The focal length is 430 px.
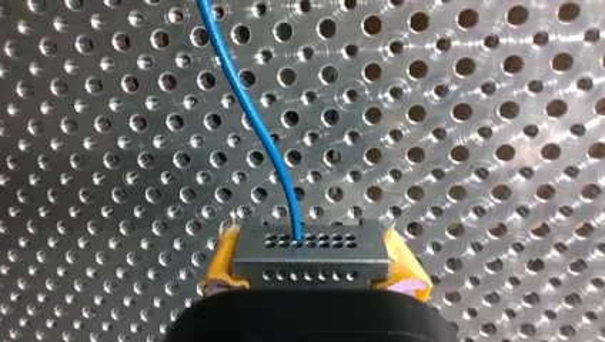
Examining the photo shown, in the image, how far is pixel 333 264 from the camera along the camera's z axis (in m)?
0.11

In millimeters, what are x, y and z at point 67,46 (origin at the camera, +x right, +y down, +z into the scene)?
(-118, -68, 214)

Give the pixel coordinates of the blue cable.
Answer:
(256,121)

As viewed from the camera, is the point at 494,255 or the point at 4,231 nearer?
the point at 494,255

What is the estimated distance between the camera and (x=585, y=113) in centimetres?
19.1

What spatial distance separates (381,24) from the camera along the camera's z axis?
190 mm

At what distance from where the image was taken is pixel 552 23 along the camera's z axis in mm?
181

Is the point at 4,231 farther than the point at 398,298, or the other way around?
the point at 4,231

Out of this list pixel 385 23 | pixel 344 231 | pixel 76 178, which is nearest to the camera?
pixel 344 231

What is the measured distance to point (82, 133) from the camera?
23.0cm

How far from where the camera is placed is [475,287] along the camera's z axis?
0.23 metres

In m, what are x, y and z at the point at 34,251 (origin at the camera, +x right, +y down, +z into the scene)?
(-0.164, 0.042, 0.263)

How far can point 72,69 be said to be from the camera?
0.724 feet

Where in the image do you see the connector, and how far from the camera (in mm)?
[311,255], 108 mm

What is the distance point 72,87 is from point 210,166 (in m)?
0.08

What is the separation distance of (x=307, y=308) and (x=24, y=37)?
0.22m

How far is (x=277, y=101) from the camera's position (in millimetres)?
209

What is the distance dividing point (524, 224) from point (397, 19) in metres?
0.12

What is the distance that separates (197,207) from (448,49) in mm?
149
